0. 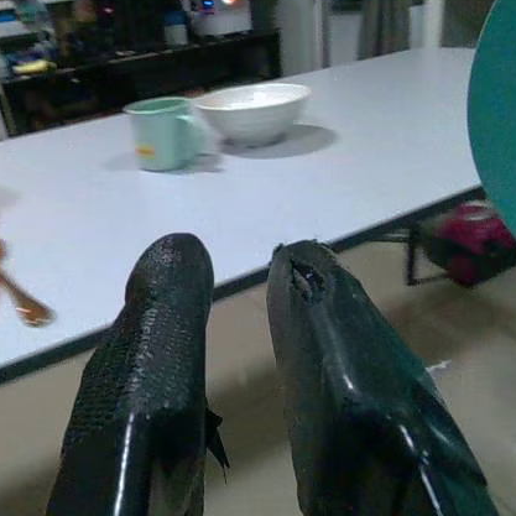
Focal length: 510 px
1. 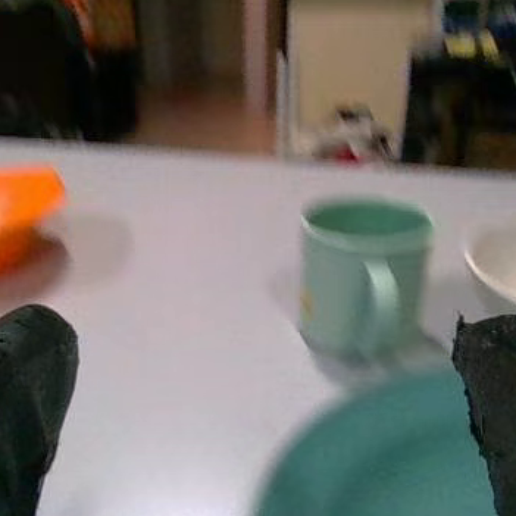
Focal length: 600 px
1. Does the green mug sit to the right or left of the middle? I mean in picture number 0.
Left.
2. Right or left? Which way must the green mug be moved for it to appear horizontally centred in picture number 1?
Left.
